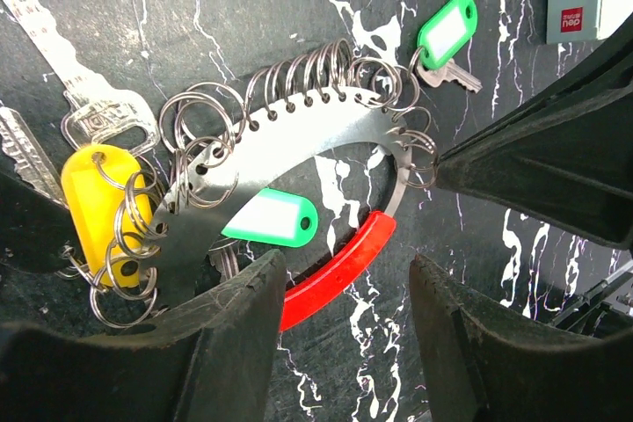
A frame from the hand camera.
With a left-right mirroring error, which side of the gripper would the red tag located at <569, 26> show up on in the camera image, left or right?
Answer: left
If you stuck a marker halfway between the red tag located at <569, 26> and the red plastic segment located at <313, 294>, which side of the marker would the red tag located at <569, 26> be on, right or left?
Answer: right
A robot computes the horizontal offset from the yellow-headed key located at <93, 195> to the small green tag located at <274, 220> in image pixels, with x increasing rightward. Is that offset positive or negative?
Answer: positive
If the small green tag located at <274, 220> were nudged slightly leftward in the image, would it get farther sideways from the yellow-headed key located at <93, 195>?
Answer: no
